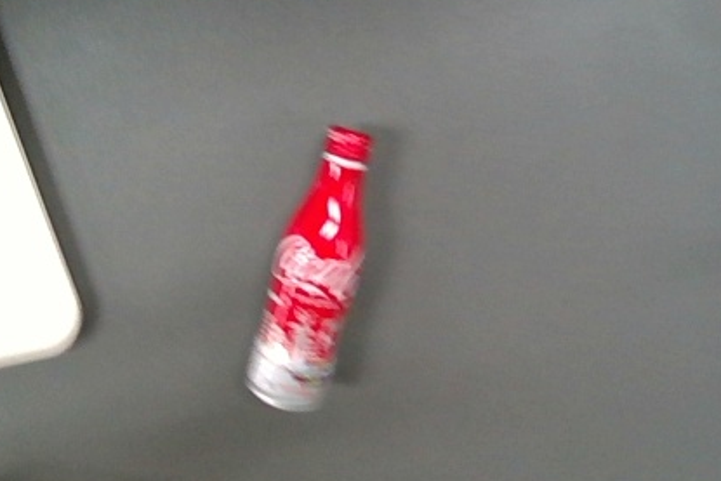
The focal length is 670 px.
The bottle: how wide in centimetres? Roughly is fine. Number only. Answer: 5
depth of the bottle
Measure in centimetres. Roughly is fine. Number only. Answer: 41
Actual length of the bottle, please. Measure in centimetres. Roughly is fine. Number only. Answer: 19
